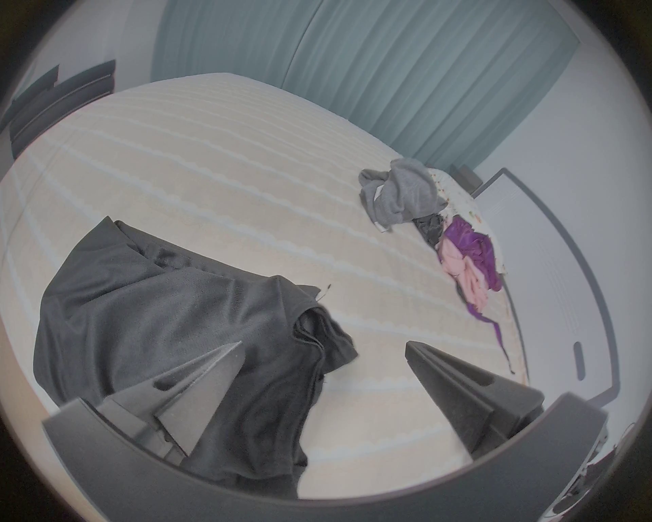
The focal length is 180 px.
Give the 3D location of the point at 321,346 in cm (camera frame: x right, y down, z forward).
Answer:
(-0.4, 8.4, 16.4)

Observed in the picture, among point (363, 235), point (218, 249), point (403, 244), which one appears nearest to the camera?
point (218, 249)

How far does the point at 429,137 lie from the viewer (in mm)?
1101

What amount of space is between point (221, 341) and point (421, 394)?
0.878ft

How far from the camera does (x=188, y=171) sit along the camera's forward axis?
0.691ft

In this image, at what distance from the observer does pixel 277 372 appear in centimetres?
13.7

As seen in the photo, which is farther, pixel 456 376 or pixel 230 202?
pixel 230 202

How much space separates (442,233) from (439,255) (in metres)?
0.065

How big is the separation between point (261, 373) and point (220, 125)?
19.09 inches

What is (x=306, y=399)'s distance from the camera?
13.5cm

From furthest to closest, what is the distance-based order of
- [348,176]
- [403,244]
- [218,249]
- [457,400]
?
[348,176], [403,244], [218,249], [457,400]

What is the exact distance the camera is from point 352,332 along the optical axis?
0.206 m

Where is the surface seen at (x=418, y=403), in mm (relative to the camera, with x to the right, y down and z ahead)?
(130, 200, 187)

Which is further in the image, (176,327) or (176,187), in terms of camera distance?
(176,187)

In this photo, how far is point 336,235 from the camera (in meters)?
0.279

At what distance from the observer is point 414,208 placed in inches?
14.99

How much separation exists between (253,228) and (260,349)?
0.481 feet

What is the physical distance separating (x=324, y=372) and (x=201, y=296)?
0.141m

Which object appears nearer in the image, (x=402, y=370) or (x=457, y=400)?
(x=457, y=400)

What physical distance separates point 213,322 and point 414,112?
1.627 m

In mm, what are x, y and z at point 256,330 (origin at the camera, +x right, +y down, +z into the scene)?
(-60, 60, 142)

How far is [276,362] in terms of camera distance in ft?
0.460

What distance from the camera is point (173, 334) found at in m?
0.111
